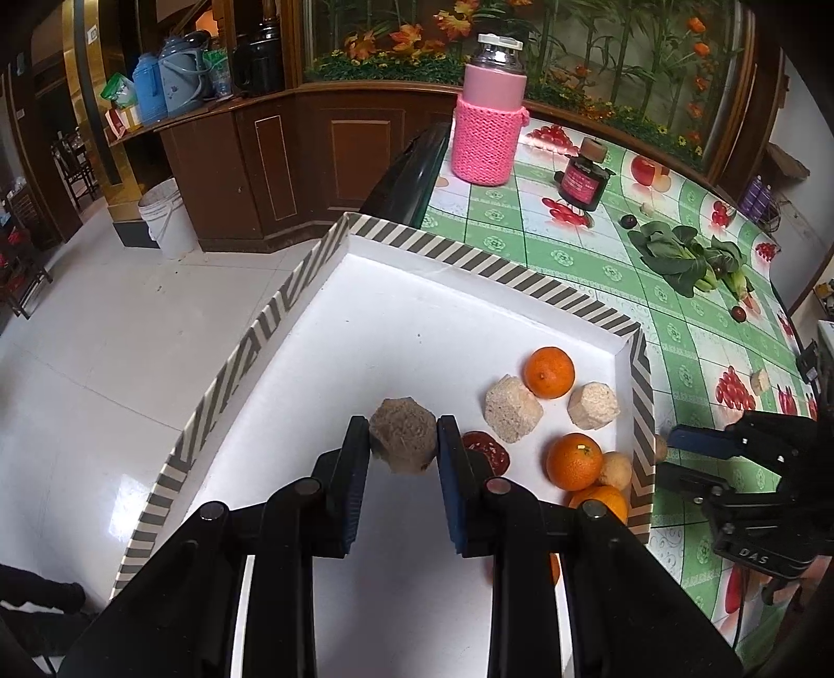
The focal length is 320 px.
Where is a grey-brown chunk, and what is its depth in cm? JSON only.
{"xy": [403, 446], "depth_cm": 10.7}
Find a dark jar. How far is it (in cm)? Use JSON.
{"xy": [581, 180], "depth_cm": 31.3}
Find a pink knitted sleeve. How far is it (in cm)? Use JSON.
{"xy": [488, 136], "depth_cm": 28.9}
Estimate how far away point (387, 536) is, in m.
0.13
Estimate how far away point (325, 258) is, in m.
0.20
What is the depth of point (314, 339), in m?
0.19
